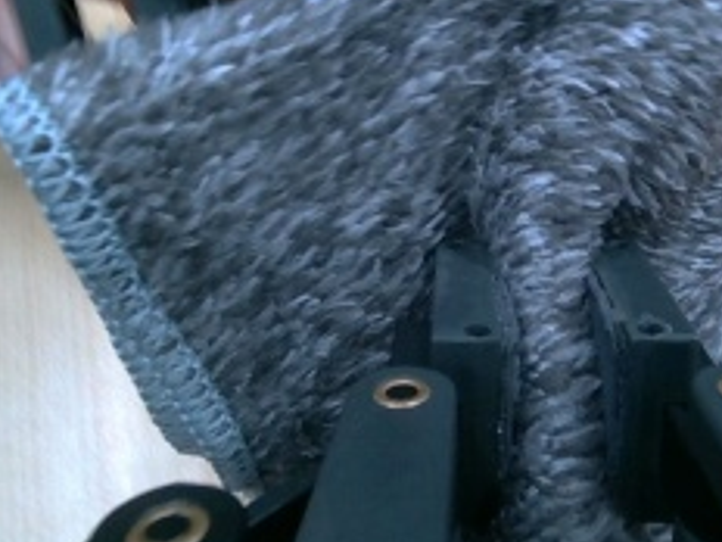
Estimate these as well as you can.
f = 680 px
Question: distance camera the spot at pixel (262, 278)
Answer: About 8.6 cm.

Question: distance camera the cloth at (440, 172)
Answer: About 9.0 cm.

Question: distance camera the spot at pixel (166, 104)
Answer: About 7.7 cm.

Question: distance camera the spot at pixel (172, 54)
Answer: About 7.6 cm.

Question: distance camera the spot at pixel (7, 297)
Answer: About 24.4 cm.

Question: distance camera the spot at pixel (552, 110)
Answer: About 8.6 cm.

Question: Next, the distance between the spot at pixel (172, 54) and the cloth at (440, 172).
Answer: About 3.5 cm.

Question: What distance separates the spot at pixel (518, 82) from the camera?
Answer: About 8.7 cm.

